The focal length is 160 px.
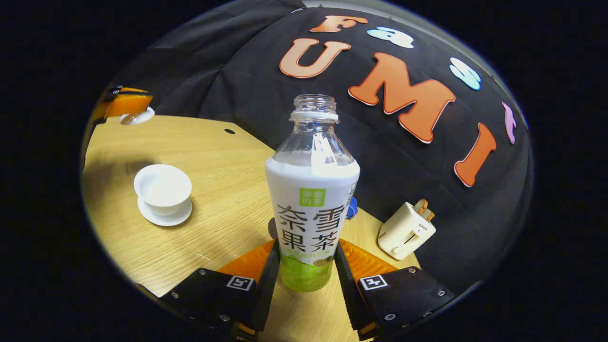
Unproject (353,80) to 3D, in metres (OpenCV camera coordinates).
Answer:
(0.169, -0.375, 0.419)

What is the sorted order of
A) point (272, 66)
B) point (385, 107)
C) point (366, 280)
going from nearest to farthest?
point (366, 280) → point (385, 107) → point (272, 66)

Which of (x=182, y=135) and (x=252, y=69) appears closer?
(x=182, y=135)

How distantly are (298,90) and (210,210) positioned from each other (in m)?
0.538

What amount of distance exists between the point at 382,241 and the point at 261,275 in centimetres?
38.9

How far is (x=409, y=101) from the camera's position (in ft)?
1.175

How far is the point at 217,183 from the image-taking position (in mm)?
286

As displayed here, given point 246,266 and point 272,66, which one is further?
point 272,66

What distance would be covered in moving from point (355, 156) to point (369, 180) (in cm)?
10.6

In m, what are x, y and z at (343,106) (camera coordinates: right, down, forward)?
(0.131, -0.264, 0.458)

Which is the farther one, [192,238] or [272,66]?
[272,66]

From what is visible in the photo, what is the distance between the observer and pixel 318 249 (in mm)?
90

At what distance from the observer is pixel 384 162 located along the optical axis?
1.473 ft

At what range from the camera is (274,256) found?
0.107 meters

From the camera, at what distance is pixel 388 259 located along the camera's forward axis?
1.049ft

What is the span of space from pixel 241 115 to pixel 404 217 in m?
0.781

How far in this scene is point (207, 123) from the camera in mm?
538

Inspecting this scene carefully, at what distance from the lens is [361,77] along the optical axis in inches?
15.87

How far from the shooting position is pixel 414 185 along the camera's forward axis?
0.418m

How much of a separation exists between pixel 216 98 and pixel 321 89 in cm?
57.9

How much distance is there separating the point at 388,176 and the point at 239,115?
69.9 cm

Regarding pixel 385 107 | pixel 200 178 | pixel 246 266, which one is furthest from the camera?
pixel 385 107

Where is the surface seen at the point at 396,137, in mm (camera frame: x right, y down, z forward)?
(293, -138, 412)
